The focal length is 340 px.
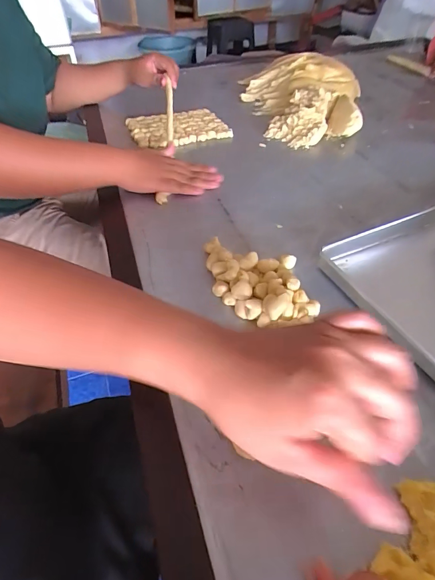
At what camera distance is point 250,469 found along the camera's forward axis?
29.1 cm

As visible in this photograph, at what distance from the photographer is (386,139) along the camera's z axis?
2.289 feet

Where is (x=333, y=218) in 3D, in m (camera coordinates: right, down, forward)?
(0.178, -0.110, 0.525)

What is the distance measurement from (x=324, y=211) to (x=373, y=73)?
71.1 cm

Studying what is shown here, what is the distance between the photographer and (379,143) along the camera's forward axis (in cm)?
68.5

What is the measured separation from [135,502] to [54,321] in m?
0.260

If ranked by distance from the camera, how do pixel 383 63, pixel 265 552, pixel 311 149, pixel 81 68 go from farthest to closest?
pixel 383 63 > pixel 81 68 > pixel 311 149 > pixel 265 552

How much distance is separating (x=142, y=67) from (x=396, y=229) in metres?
0.627

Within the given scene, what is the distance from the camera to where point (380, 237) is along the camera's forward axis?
1.561 ft

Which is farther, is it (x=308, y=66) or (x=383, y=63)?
(x=383, y=63)

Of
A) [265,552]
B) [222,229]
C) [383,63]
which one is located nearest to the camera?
[265,552]

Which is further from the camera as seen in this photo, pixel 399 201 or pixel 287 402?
pixel 399 201

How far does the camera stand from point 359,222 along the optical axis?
0.515 meters

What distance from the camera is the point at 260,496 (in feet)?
0.907

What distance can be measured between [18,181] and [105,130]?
1.242 feet

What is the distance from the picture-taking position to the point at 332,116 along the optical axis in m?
0.711

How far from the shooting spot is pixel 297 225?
512 millimetres

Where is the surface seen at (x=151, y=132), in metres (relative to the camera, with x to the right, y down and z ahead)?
(-0.138, -0.329, 0.720)

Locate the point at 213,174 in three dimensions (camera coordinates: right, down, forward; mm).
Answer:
(-6, -200, 593)

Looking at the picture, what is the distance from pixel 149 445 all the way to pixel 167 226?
0.320 metres

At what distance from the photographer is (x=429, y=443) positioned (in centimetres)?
30.2

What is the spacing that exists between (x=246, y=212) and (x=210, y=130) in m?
0.298

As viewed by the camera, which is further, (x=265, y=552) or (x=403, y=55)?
(x=403, y=55)
